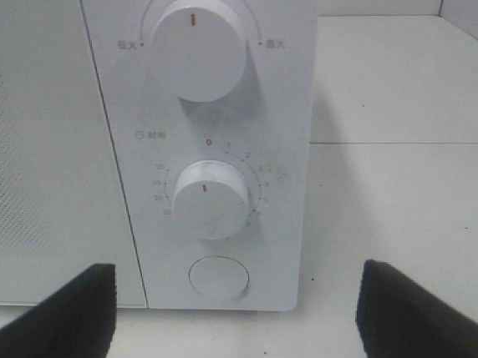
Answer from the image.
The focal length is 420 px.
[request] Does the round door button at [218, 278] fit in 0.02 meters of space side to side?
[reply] nope
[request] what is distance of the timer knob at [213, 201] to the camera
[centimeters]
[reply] 19.4 centimeters
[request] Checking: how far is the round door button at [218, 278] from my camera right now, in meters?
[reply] 0.246 meters
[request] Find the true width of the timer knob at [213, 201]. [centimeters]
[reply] 3.6 centimeters
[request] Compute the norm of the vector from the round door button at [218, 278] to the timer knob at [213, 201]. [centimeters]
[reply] 7.0 centimeters
